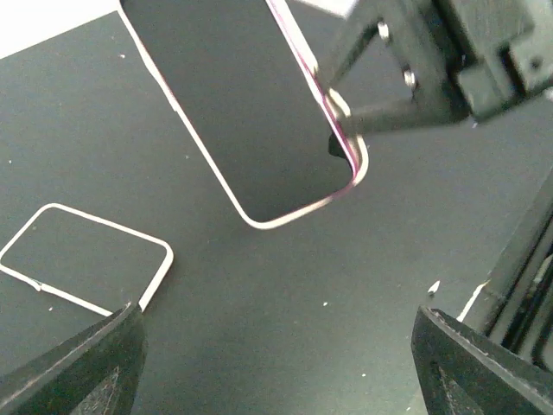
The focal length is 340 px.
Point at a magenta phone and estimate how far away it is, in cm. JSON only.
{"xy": [233, 64], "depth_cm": 16.0}
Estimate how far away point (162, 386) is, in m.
0.25
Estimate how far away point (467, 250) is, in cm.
31.5
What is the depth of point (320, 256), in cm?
31.3
